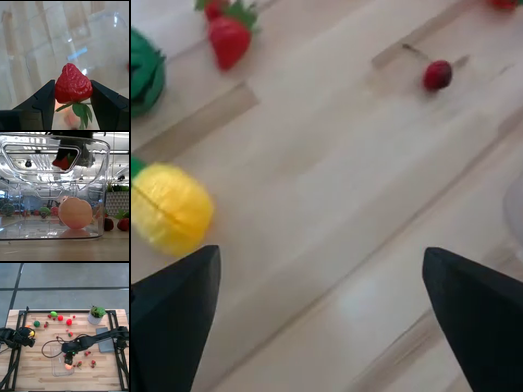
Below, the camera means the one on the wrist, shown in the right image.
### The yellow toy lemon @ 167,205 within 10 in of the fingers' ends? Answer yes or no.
yes

